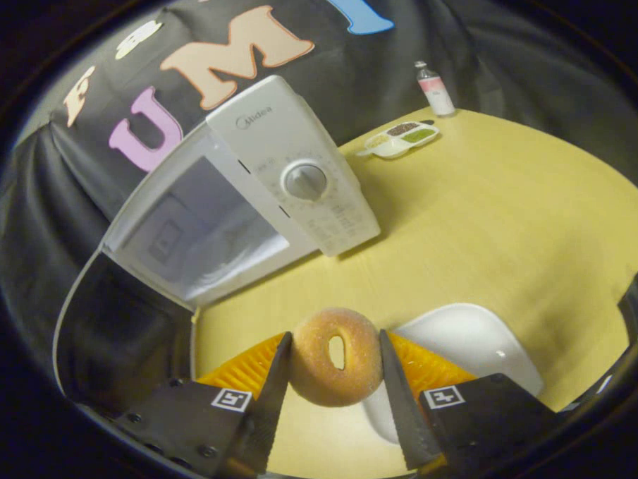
which one is more distant the spot at pixel (436, 298) or the spot at pixel (153, 252)
=> The spot at pixel (153, 252)
camera to the spot at pixel (463, 284) distance pls
Say it as you would aloud.
=> Seven inches
What's the z-distance of the spot at pixel (333, 122) from the camera? Say it as you would aloud.
=> Twenty-two inches
Let me know the depth of the spot at pixel (314, 408). Say it as you would aloud.
=> Seven inches
Looking at this photo, what's the depth of the spot at pixel (211, 149)? Say it as you would aloud.
=> Eight inches
If you stretched a string from the spot at pixel (436, 298) straight to the spot at pixel (333, 122), how long would it be? Say it as you would aloud.
=> Twenty-three inches
If I'm looking through this camera, how far away is the spot at pixel (502, 152)? Say it as you would aloud.
=> Ten inches
